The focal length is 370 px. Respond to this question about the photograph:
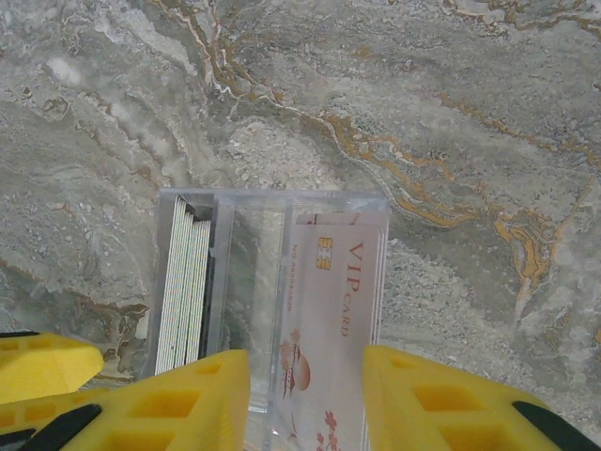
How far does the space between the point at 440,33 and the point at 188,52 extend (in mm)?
140

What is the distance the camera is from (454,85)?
0.565 feet

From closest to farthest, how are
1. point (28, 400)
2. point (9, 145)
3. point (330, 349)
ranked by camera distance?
point (330, 349) → point (28, 400) → point (9, 145)

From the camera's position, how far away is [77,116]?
0.236 m

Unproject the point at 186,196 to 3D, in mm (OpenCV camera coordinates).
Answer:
(-66, -17, 209)

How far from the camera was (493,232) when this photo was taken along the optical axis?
0.163 metres

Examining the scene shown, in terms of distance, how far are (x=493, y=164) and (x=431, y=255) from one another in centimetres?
4.9

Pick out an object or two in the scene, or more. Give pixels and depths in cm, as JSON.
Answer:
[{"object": "stand", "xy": [254, 282], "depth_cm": 19.3}, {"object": "pale pink VIP card", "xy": [333, 310], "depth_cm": 11.6}]

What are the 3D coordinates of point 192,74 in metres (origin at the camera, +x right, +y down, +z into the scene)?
(-0.064, -0.089, 0.214)

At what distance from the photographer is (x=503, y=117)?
0.165 m

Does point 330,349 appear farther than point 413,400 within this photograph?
Yes

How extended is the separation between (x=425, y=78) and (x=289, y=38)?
76 mm

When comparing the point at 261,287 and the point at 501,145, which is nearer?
the point at 501,145

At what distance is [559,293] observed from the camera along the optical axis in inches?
6.08

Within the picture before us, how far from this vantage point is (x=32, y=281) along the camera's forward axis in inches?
9.37

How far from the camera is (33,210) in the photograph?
0.242 m

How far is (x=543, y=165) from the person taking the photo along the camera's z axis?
6.28 inches

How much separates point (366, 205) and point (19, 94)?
0.253 m
